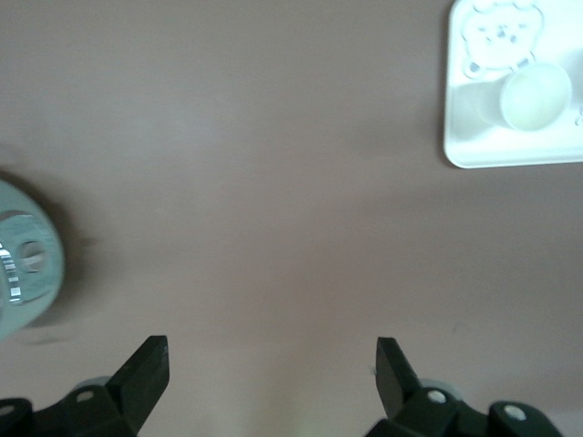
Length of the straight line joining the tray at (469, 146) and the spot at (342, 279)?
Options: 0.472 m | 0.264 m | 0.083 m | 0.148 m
0.264 m

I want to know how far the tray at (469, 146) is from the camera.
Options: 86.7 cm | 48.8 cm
48.8 cm

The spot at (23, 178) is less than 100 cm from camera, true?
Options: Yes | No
Yes

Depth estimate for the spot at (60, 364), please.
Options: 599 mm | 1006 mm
599 mm

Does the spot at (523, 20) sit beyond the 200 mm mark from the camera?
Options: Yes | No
Yes

